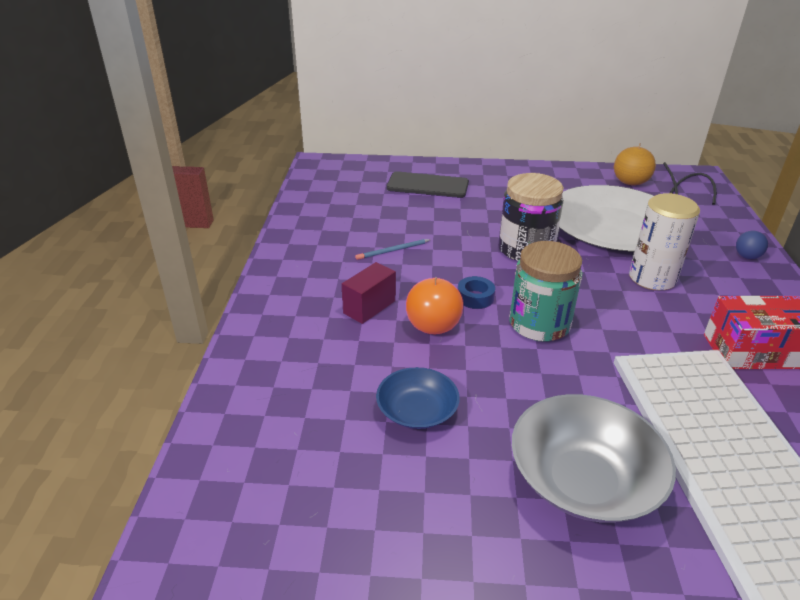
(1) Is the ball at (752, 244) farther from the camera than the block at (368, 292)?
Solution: Yes.
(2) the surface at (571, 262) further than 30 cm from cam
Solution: Yes.
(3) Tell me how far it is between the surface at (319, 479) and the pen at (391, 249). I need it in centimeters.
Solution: 42.7
